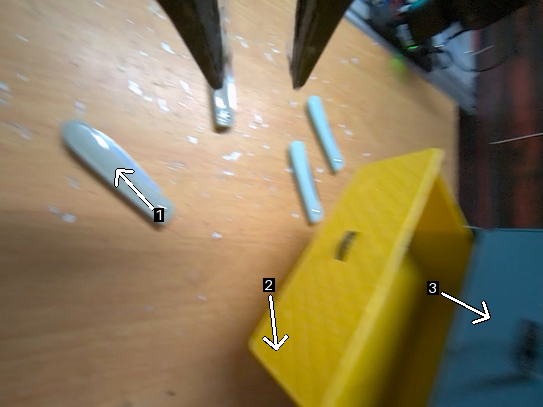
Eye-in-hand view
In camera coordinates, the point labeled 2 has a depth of 0.14 m.
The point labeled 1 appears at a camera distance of 0.18 m.
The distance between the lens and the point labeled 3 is 0.16 m.
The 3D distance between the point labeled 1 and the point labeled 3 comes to 0.29 m.
